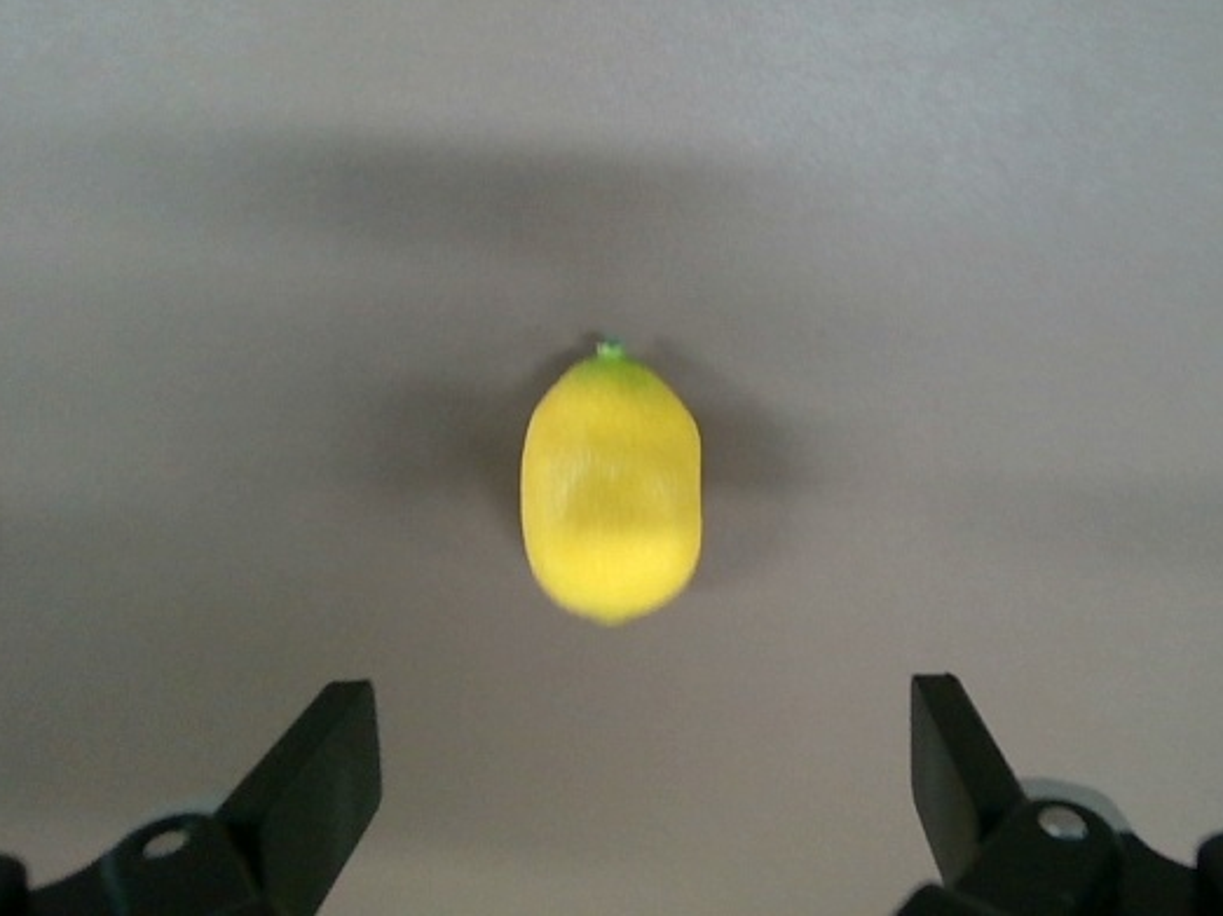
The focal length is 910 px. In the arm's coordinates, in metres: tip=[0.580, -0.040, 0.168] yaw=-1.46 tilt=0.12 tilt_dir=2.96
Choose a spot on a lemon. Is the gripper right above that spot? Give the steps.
Lemon: pixel (610, 493)
Where the gripper would land: (680, 460)
Offset right in the image ≈ -0.021 m
Offset up in the image ≈ -0.006 m
Image right, in the arm's axes = (cos(yaw), sin(yaw)) = (cos(-1.46), sin(-1.46)) = (0.111, -0.994)
Image up, in the arm's axes = (-sin(yaw), cos(yaw)) = (0.994, 0.111)
Move = offset right × image right + offset up × image up = -0.021 × (0.111, -0.994) + (-0.006) × (0.994, 0.111) = (-0.008, 0.020) m
New position = tip + move = (0.580, -0.040) + (-0.008, 0.020) = (0.572, -0.020) m
Length of the move = √((-0.008)² + 0.020²) = 0.022 m
Lined up (within 0.02 m)? 0.022 ≥ 0.02, so no
